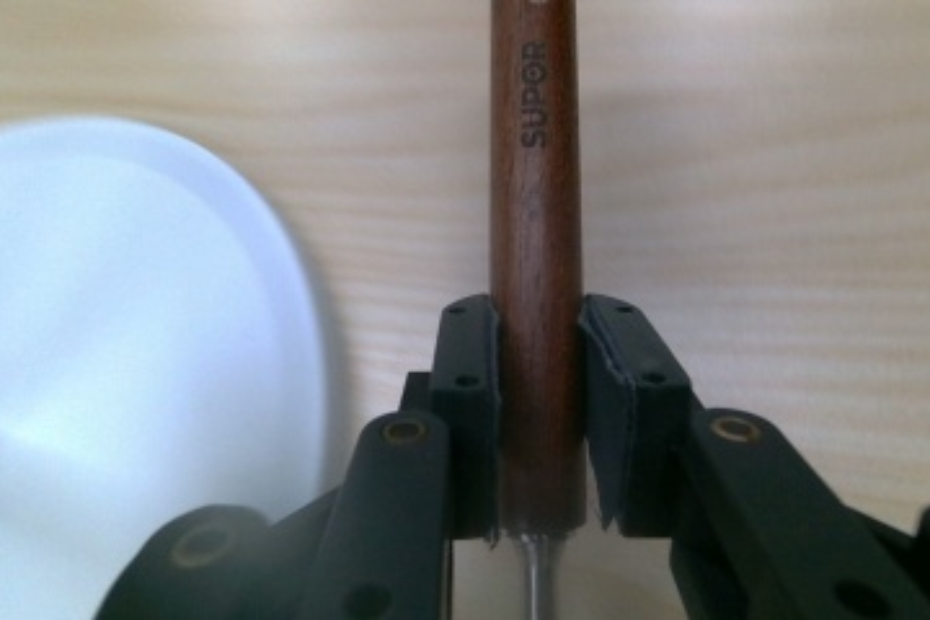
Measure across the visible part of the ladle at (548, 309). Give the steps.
Actual size ≈ 1.3 cm
Opposite edges: (500, 310), (577, 309)
Size in the image = √((577 − 500)² + (310 − 309)²) = 77 px
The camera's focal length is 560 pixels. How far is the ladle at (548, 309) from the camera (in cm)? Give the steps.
Depth = focal length × actual size ÷ size in the image = 560 × 1.3 ÷ 77 = 9.5 cm
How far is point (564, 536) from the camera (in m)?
0.091
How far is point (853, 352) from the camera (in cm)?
13.0
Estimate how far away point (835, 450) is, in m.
0.125
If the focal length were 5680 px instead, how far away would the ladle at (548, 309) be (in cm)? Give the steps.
Depth = focal length × actual size ÷ size in the image = 5680 × 1.3 ÷ 77 = 95.9 cm
